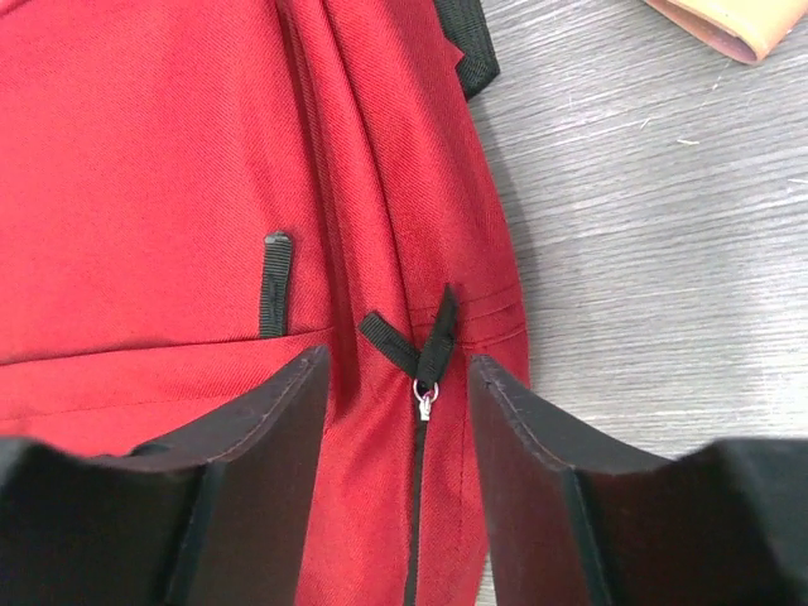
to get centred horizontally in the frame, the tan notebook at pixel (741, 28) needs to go left.
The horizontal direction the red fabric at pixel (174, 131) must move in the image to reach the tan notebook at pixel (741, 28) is right.
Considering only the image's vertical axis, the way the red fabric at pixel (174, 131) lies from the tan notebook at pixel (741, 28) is down.
